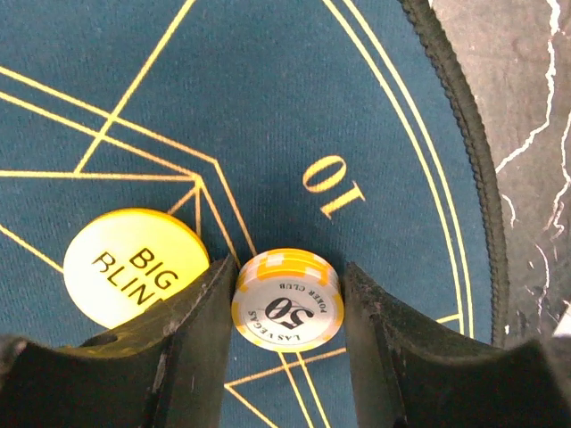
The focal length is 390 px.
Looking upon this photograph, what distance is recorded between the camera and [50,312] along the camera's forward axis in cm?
14.5

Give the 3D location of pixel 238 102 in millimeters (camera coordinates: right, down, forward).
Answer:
(-15, -35, 124)

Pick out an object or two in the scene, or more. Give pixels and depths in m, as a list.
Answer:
- Big Blind button [134, 263]: 0.136 m

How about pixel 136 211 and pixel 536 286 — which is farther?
pixel 536 286

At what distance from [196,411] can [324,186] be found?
82 millimetres

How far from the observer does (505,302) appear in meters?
0.171

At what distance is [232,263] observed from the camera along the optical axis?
0.141 meters

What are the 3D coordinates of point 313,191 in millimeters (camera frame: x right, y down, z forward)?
(10, -8, 139)

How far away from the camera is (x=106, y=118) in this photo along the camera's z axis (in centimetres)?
12.1

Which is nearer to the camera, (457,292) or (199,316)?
(199,316)

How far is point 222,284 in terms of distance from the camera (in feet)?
0.401

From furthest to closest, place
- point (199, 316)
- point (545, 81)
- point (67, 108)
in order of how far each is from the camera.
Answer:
point (545, 81)
point (67, 108)
point (199, 316)

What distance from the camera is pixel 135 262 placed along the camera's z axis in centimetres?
13.6

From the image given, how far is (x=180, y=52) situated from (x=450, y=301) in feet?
0.475

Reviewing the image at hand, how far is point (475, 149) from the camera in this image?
14.1cm

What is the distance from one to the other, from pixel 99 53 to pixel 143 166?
0.116 feet

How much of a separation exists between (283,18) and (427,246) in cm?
10.1

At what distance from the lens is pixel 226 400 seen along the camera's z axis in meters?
0.172
